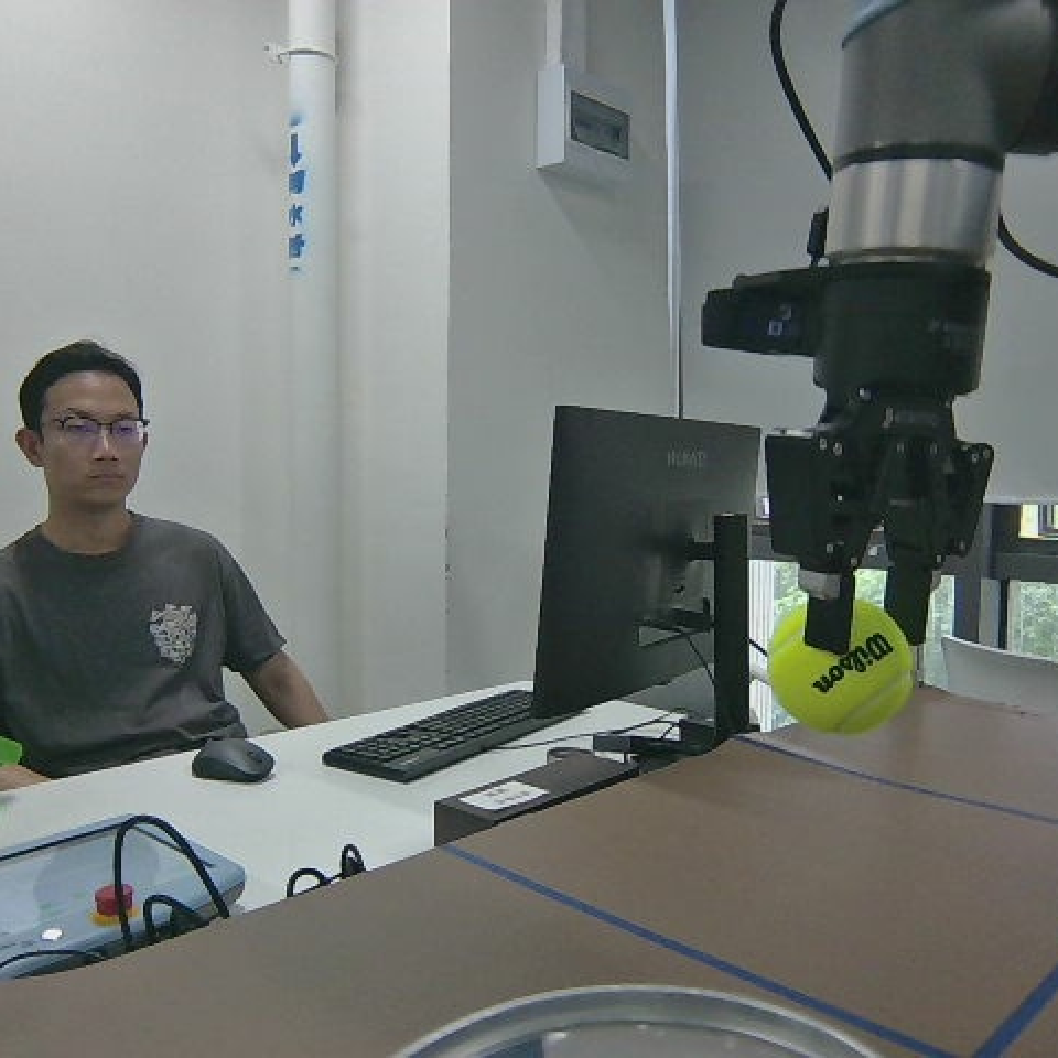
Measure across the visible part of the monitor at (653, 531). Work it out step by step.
Physical size ≈ 31.7 cm
Endpoints: (641, 691), (663, 416)
Size in pixels = sqrt((663 - 641)^2 + (691 - 416)^2) = 276 px
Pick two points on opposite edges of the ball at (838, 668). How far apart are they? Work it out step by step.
Physical size ≈ 6.3 cm
Endpoints: (771, 677), (911, 660)
Size in pixels = sqrt((911 - 771)^2 + (677 - 660)^2) = 141 px
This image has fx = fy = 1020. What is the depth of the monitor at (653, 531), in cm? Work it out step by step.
Distance from the camera = focal length * physical size / size in pixels = 1020 * 31.7 / 276 = 117.2 cm
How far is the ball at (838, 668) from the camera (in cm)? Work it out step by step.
Distance from the camera = focal length * physical size / size in pixels = 1020 * 6.3 / 141 = 45.6 cm
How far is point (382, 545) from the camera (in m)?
2.53
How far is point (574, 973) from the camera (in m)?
0.58
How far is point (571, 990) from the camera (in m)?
0.53
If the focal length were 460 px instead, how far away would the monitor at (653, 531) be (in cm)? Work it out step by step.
Distance from the camera = focal length * physical size / size in pixels = 460 * 31.7 / 276 = 52.8 cm
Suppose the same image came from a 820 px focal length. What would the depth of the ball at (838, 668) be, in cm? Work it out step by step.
Distance from the camera = focal length * physical size / size in pixels = 820 * 6.3 / 141 = 36.6 cm
